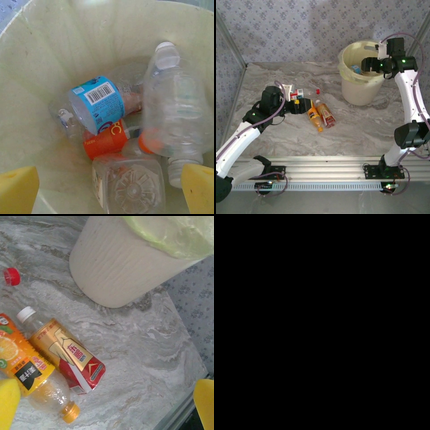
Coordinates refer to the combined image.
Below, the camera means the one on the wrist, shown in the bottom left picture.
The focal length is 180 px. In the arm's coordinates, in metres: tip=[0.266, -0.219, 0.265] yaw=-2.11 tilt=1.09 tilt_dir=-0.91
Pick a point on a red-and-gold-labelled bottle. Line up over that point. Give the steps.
Red-and-gold-labelled bottle: at (70, 358)
Going straight down, the gripper lands at: (17, 411)
Error right in the image ≈ 0.053 m
Error up in the image ≈ 0.079 m
Image right, in the arm's axes = (cos(yaw), sin(yaw)) = (cos(-2.11), sin(-2.11)) = (-0.513, -0.858)
Image up, in the arm's axes = (-sin(yaw), cos(yaw)) = (0.858, -0.513)
Move = error right × image right + error up × image up = 0.053 × (-0.513, -0.858) + 0.079 × (0.858, -0.513) = (0.041, -0.086) m
Goal = tip + move = (0.266, -0.219) + (0.041, -0.086) = (0.307, -0.305) m
Distance to move = √(0.041² + (-0.086)²) = 0.095 m
Lined up before the move (within 0.02 m)? 0.095 ≥ 0.02, so no
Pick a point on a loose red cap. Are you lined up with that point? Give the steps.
Loose red cap: at (11, 276)
Going straight down, the gripper lands at: (17, 411)
Error right in the image ≈ -0.068 m
Error up in the image ≈ 0.210 m
Image right, in the arm's axes = (cos(yaw), sin(yaw)) = (cos(-2.11), sin(-2.11)) = (-0.513, -0.858)
Image up, in the arm's axes = (-sin(yaw), cos(yaw)) = (0.858, -0.513)
Move = error right × image right + error up × image up = -0.068 × (-0.513, -0.858) + 0.210 × (0.858, -0.513) = (0.215, -0.049) m
Goal = tip + move = (0.266, -0.219) + (0.215, -0.049) = (0.481, -0.268) m
Distance to move = √(0.215² + (-0.049)²) = 0.221 m
Lined up (within 0.02 m)? 0.221 ≥ 0.02, so no
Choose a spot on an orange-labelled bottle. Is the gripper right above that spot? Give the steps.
Orange-labelled bottle: at (10, 356)
Going straight down, the gripper lands at: (17, 411)
Error right in the image ≈ -0.036 m
Error up in the image ≈ 0.067 m
Image right, in the arm's axes = (cos(yaw), sin(yaw)) = (cos(-2.11), sin(-2.11)) = (-0.513, -0.858)
Image up, in the arm's axes = (-sin(yaw), cos(yaw)) = (0.858, -0.513)
Move = error right × image right + error up × image up = -0.036 × (-0.513, -0.858) + 0.067 × (0.858, -0.513) = (0.076, -0.003) m
Goal = tip + move = (0.266, -0.219) + (0.076, -0.003) = (0.342, -0.222) m
Distance to move = √(0.076² + (-0.003)²) = 0.076 m
Lined up (within 0.02 m)? 0.076 ≥ 0.02, so no
